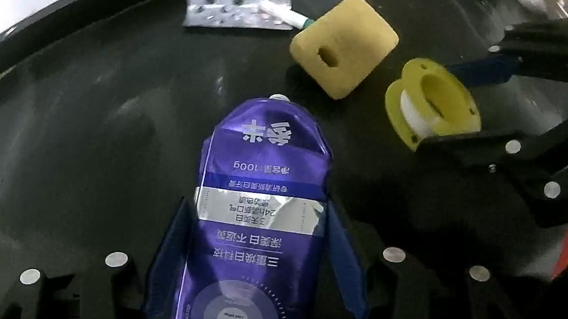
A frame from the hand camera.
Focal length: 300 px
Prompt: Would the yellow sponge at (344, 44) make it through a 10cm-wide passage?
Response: yes

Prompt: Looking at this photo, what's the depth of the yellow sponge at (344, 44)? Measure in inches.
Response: about 9.4in

